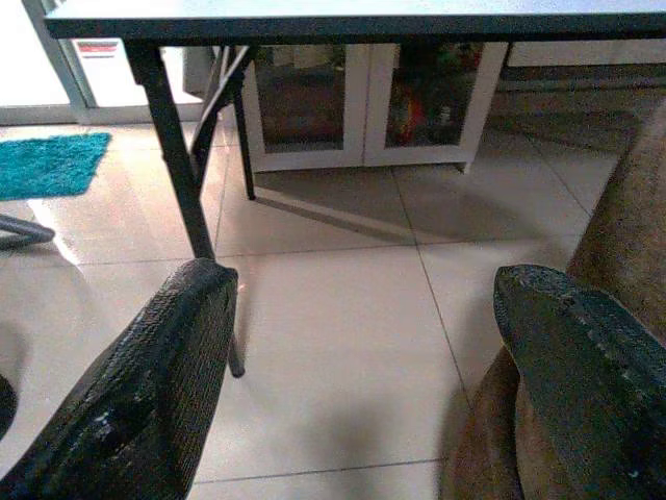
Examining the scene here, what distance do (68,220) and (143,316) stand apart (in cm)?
127.6

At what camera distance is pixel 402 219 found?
1136 mm

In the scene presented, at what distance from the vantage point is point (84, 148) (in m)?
1.36

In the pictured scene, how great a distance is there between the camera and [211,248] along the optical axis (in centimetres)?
61.9

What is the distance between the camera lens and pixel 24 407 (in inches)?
31.46

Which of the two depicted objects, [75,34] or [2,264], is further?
[2,264]

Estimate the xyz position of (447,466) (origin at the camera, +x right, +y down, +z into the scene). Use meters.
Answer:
(0.192, 0.371, 0.706)

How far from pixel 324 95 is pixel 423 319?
61.9cm

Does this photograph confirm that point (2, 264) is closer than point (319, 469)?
No

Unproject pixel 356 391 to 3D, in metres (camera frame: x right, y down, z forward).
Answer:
(0.045, 0.286, 0.827)

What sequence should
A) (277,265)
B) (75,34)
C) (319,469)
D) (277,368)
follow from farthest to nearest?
(277,265), (277,368), (319,469), (75,34)

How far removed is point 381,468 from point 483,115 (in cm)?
90.4

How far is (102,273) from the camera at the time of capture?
40.04 inches

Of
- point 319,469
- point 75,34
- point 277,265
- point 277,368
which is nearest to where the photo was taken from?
point 75,34

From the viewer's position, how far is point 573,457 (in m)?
0.07

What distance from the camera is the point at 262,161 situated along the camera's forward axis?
1182 mm

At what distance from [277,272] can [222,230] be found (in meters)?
0.21

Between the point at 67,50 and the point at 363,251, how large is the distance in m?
1.13

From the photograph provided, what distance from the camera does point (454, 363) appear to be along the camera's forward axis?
2.840 feet

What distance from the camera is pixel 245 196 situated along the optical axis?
1201 millimetres

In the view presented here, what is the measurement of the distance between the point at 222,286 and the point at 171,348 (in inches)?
0.77

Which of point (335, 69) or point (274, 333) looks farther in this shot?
point (335, 69)

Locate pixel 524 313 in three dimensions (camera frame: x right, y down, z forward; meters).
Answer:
(0.041, 0.014, 0.090)
